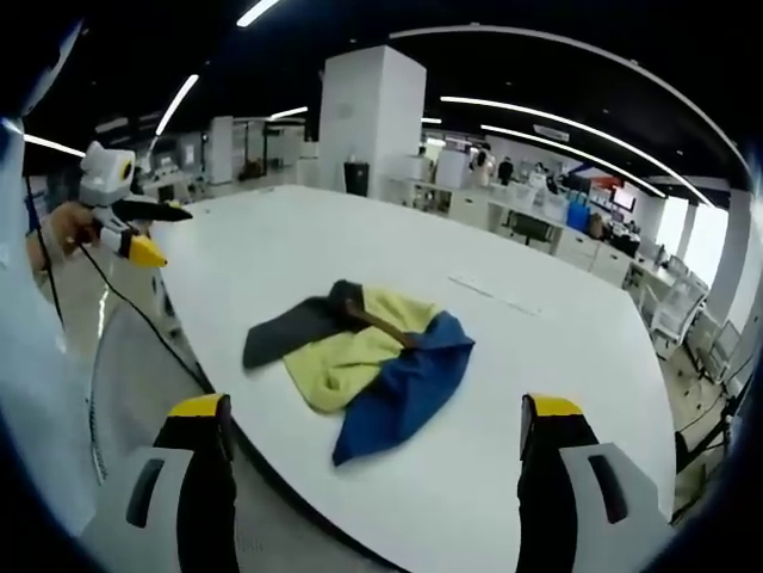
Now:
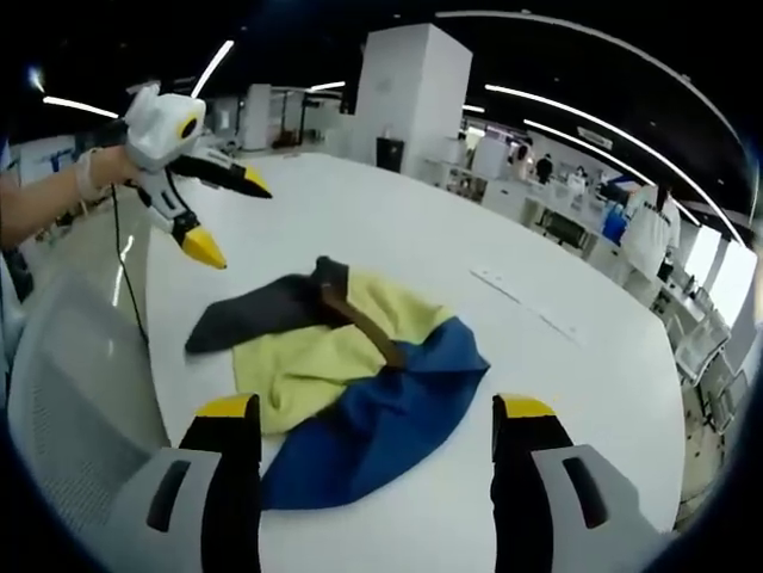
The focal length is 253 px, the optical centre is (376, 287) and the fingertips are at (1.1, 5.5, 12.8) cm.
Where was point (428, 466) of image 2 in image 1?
[447, 409]
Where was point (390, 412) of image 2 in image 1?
[414, 377]
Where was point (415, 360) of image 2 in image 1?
[422, 342]
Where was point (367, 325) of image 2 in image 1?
[384, 325]
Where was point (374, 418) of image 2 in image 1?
[405, 383]
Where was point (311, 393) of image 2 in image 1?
[359, 373]
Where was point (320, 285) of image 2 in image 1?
[344, 302]
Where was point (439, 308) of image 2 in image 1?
[431, 306]
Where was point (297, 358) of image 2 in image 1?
[338, 355]
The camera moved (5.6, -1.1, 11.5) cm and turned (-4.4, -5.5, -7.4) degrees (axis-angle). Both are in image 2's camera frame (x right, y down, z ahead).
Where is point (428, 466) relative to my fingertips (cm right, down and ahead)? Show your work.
Match in image 1: (447, 409)
Lens distortion: too large to triangulate
Depth by eye ≈ 19.6 cm
Right of the camera ≈ 5.1 cm
Down from the camera ≈ 17.3 cm
From the fingertips = (right, down, depth) - fingertips = (5.1, 17.3, 19.6) - (1.1, 5.5, 12.8) = (4.0, 11.8, 6.8) cm
Is that point where the fingertips would close? no
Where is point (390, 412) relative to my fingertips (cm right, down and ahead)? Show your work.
Match in image 1: (414, 377)
Lens distortion: too large to triangulate
Depth by eye ≈ 21.6 cm
Right of the camera ≈ 1.3 cm
Down from the camera ≈ 11.7 cm
From the fingertips = (right, down, depth) - fingertips = (1.3, 11.7, 21.6) - (1.1, 5.5, 12.8) = (0.2, 6.2, 8.8) cm
Is that point where the fingertips would close? no
